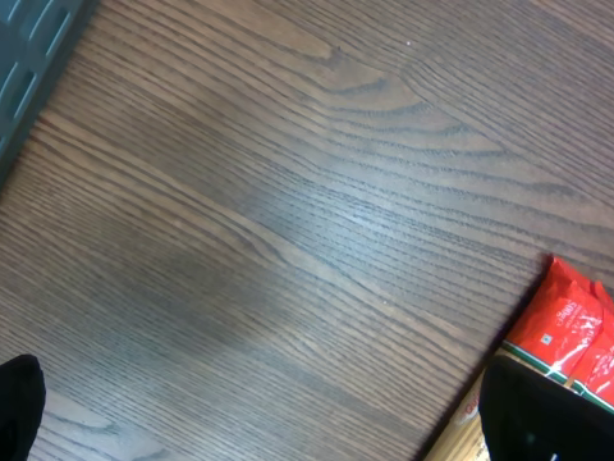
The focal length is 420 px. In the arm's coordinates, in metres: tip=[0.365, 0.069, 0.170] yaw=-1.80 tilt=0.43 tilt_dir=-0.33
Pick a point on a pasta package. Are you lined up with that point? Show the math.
Pasta package: at (571, 339)
Where the gripper would land: (242, 274)
Offset right in the picture ≈ 0.199 m
Offset up in the picture ≈ -0.036 m
Picture right, in the arm's axes = (cos(yaw), sin(yaw)) = (cos(-1.80), sin(-1.80)) = (-0.227, -0.974)
Picture up, in the arm's axes = (-sin(yaw), cos(yaw)) = (0.974, -0.227)
Move = offset right × picture right + offset up × picture up = 0.199 × (-0.227, -0.974) + (-0.036) × (0.974, -0.227) = (-0.080, -0.186) m
Goal = tip + move = (0.365, 0.069) + (-0.080, -0.186) = (0.285, -0.117) m
Length of the move = √((-0.080)² + (-0.186)²) = 0.202 m
Lined up (within 0.02 m)? 0.202 ≥ 0.02, so no
